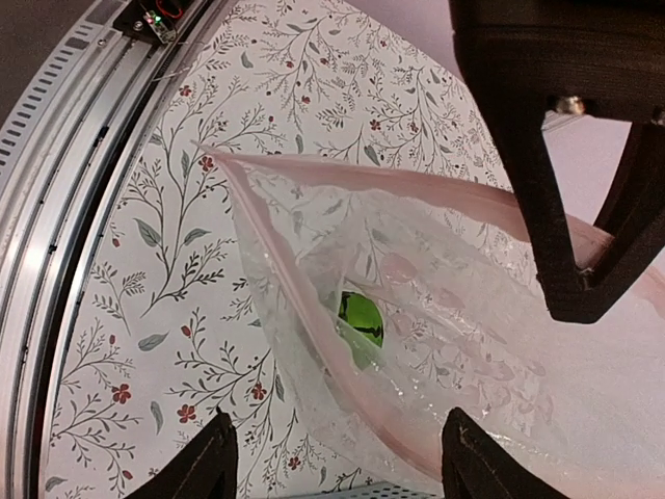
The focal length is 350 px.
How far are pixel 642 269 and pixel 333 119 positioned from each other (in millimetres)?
409

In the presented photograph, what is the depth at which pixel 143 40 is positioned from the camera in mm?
321

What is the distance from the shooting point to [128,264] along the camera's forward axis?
28.4 centimetres

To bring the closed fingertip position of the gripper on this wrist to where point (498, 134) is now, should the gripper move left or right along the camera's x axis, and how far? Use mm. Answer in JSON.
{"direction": "right", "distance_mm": 32}

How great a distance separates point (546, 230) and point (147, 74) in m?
0.403

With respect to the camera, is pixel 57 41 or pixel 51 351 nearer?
pixel 51 351

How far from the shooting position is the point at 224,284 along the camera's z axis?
0.326 m

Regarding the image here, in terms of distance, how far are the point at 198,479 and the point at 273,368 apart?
0.908 ft

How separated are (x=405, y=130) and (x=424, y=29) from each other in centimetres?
26.2

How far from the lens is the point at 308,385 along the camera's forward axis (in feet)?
1.113

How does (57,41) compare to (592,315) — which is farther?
(57,41)

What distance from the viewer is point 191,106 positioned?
0.342m

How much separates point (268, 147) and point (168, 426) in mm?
305

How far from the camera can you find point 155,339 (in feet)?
0.928

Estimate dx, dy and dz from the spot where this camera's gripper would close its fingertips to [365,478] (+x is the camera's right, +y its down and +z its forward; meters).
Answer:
(0.035, 0.216, 0.257)

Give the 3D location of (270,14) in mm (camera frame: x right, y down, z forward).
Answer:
(-90, -329, 421)

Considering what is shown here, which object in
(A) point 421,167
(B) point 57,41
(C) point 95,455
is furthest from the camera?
(A) point 421,167

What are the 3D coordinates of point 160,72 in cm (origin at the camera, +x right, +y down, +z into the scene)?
(-19.5, -19.6, 33.2)

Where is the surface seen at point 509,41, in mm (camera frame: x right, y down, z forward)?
(30, -35, 48)

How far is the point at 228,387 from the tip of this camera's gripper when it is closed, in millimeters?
248

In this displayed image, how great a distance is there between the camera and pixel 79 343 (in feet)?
0.811

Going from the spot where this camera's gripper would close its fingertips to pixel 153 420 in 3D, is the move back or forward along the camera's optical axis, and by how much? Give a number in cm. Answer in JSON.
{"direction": "forward", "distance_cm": 17.1}

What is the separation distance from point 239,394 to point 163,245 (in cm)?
15.7

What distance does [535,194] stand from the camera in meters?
0.071

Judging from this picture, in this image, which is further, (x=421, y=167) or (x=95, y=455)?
(x=421, y=167)

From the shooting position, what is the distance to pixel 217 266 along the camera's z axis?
0.326 meters

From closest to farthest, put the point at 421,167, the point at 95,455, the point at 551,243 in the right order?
the point at 551,243 → the point at 95,455 → the point at 421,167
